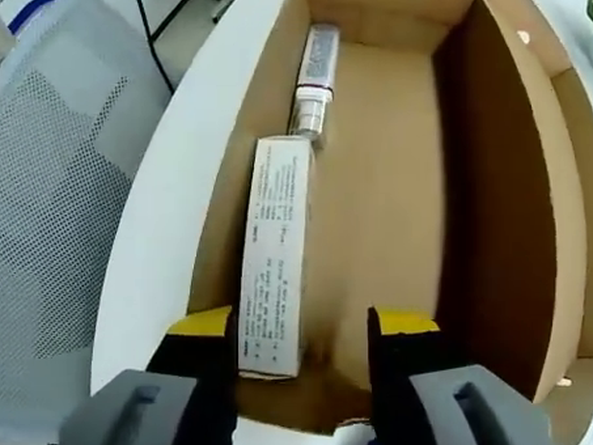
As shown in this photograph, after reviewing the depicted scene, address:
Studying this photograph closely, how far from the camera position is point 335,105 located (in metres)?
0.21

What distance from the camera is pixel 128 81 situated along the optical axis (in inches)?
8.15

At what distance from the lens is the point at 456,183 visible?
0.18m

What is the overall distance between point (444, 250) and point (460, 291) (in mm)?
31

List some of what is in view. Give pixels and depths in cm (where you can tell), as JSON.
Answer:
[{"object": "grey mesh office chair", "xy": [39, 208]}, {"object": "long white carton", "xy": [275, 254], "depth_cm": 12.4}, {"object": "smaller silver-white tube box", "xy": [316, 76], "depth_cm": 18.4}]

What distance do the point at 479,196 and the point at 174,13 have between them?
84.71 inches

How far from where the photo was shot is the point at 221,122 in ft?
0.73

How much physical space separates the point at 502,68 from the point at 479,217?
0.10 meters

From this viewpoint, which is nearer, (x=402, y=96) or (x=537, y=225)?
(x=537, y=225)

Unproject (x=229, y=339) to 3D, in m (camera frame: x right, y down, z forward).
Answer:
(-0.024, 0.043, 0.093)

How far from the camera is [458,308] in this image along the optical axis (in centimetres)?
15.7

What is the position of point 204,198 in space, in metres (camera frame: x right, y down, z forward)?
(-0.071, -0.018, 0.205)

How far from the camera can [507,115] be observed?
0.12m

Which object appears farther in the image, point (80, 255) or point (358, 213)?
point (80, 255)

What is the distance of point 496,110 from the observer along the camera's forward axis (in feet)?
0.44

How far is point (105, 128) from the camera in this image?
206mm

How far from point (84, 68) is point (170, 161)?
0.13 meters

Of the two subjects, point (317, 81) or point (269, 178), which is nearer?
point (269, 178)
